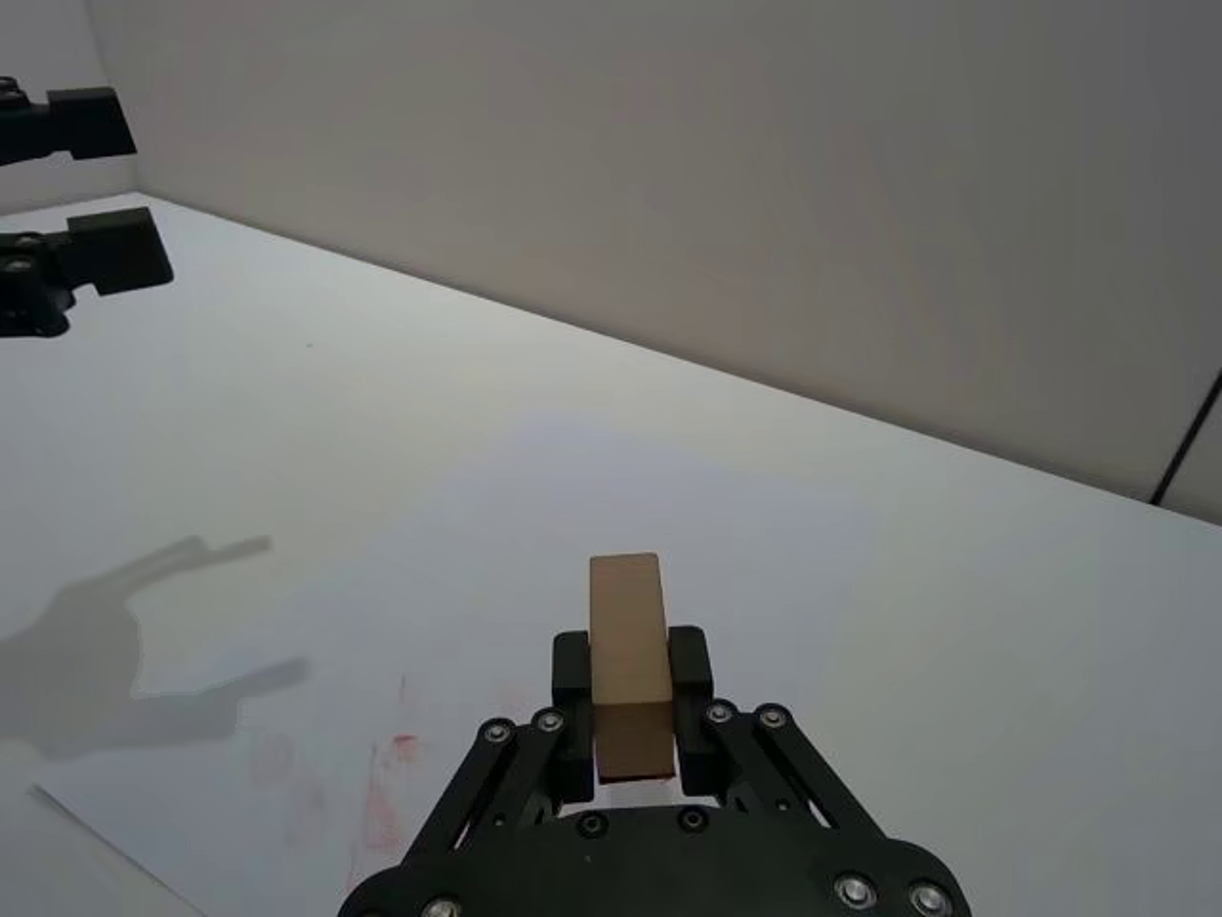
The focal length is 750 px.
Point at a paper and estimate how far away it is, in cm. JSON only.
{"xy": [422, 639], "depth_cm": 30.6}
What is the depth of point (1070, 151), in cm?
36.0
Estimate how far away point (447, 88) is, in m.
0.533
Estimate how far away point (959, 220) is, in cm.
40.0
